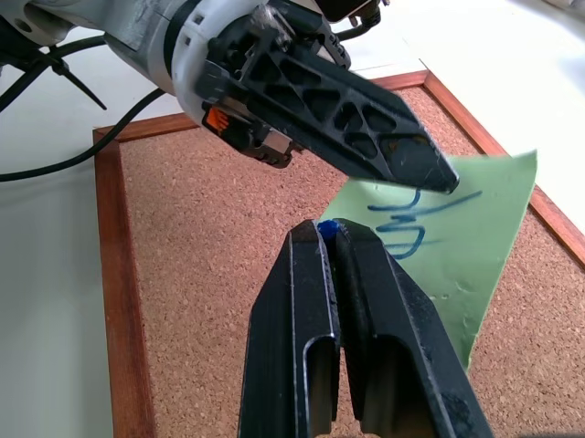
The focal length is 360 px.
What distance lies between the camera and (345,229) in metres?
0.085

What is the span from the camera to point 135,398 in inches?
6.65

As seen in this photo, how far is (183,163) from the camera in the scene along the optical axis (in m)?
0.257

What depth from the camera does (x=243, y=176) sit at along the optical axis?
0.832ft

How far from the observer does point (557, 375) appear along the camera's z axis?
186 mm

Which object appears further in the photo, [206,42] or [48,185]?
[48,185]

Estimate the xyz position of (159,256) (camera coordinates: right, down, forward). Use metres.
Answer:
(-0.076, 0.023, 0.214)

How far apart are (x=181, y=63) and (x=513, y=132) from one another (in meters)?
0.262

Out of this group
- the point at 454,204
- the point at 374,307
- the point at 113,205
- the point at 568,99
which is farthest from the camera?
the point at 568,99

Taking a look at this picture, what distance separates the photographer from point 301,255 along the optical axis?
0.075m

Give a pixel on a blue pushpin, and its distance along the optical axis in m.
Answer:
(327, 229), 0.089 m

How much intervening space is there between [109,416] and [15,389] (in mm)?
48

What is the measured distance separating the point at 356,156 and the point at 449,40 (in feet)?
1.053

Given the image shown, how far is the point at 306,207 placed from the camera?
24.1cm

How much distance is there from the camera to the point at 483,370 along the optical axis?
0.186m

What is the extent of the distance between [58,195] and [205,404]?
17.0cm

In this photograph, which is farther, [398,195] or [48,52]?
[48,52]

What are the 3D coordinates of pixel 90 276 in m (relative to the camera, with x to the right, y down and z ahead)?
(-0.113, 0.033, 0.206)

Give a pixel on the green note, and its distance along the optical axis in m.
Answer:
(447,229), 0.115 m
